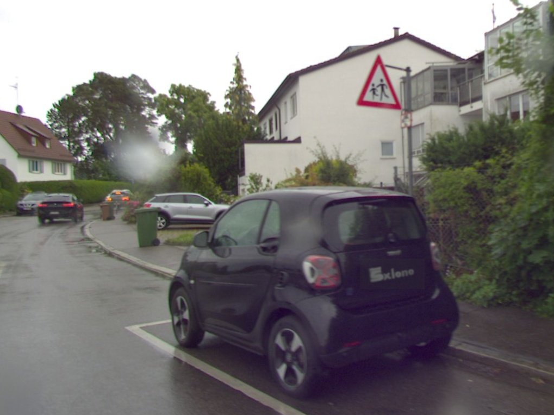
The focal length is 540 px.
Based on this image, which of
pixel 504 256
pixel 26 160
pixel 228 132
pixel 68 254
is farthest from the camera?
pixel 26 160

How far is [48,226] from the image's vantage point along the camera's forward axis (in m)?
30.5

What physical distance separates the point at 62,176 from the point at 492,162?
6729cm

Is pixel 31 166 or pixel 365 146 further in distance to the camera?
pixel 31 166

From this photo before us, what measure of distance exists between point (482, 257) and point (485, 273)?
349 mm

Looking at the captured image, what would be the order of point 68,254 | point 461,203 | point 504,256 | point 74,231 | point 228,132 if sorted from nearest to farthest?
1. point 504,256
2. point 461,203
3. point 68,254
4. point 74,231
5. point 228,132

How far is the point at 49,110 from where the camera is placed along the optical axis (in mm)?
83381

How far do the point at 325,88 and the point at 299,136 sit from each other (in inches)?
116

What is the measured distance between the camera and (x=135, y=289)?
15.6 metres

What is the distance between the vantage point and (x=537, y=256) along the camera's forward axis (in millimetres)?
5425

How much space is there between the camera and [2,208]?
45.1 meters

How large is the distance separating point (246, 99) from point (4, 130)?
38.4 meters

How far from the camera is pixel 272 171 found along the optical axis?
28810mm

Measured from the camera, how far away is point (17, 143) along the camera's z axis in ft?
205

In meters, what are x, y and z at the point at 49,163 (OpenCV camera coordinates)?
(-25.39, -4.96, 66.15)

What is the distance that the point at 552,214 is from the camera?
222 inches

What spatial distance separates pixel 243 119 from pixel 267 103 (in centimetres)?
185

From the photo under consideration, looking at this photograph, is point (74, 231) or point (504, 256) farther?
point (74, 231)

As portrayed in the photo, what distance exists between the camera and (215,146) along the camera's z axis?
32.7 meters

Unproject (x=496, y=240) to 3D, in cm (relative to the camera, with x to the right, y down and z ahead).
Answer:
(290, 42, 683)

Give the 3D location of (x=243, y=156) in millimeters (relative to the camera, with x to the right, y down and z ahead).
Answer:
(-1646, -2592, 28592)

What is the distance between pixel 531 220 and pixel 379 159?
24.6 metres

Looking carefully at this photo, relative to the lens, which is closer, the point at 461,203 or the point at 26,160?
the point at 461,203
